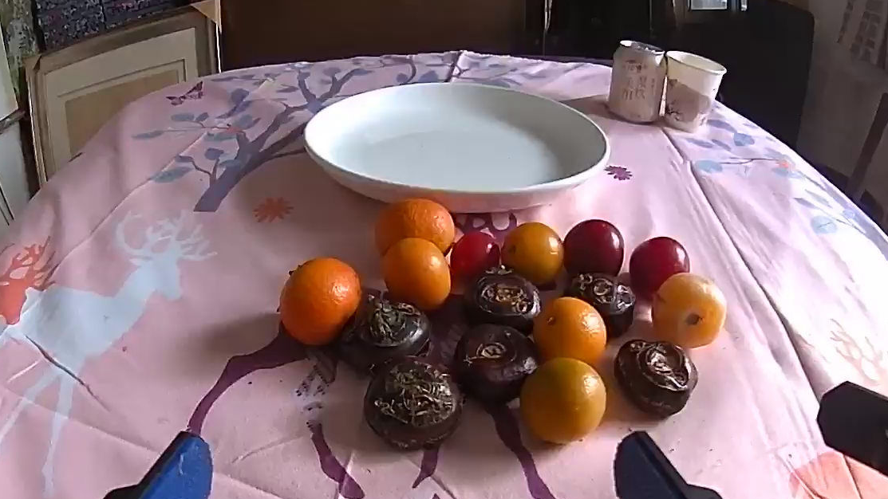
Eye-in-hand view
- After rotating the image 180 degrees, would the dark fruit at (495, 356) be shown higher than the big orange at (416, 270)?
= yes
- Suppose the camera faces due south. Is the dark fruit at (495, 356) on the west or east side of the large orange at (322, 292)?
= west
- Sliding the dark fruit at (495, 356) toward the large orange at (322, 292)? Push it left or right, as the camera sees it?
= left
- To crop the big orange at (416, 270) out of the photo while keeping the dark fruit at (495, 356), which edge should you trim from: top or bottom?
= top
